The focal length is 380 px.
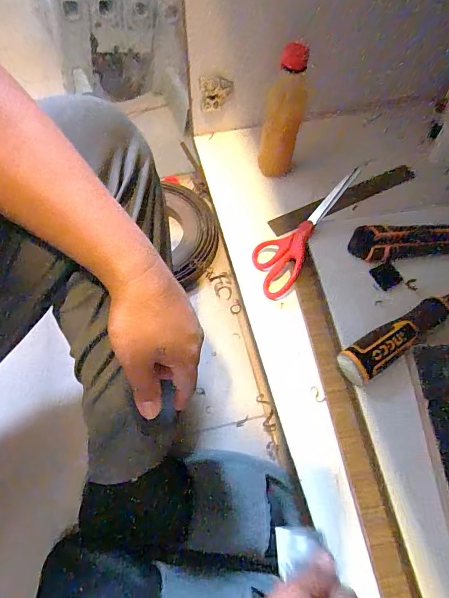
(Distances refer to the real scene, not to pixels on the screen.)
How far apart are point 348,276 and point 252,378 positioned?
221mm

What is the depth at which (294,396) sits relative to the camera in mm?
435

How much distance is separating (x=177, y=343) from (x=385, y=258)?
0.278 meters

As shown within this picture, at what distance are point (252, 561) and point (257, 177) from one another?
498mm

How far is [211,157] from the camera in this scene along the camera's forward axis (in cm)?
60.4

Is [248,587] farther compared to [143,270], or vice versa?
[248,587]

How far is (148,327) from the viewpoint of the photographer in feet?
0.978

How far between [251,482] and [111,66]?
892 mm

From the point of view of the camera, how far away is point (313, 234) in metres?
0.459

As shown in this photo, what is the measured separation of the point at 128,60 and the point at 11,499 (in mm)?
849

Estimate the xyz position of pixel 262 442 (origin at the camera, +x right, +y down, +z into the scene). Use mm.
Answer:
(53, 200, 531)

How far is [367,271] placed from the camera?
0.447m

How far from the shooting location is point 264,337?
1.524 ft

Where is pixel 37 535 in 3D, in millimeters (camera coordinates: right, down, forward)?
(-258, 327, 525)

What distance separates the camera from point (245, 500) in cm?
44.9

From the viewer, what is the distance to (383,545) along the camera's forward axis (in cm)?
34.2

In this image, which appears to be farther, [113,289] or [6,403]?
[6,403]

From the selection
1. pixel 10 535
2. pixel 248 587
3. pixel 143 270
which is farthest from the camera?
pixel 10 535

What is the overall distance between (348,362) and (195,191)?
0.456 meters

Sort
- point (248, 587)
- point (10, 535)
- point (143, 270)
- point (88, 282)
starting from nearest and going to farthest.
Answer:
point (143, 270), point (88, 282), point (248, 587), point (10, 535)

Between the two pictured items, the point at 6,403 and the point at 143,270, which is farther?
the point at 6,403

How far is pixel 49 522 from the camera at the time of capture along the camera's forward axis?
1.756ft

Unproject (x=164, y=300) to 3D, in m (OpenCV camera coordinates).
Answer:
(-0.048, 0.001, 0.303)
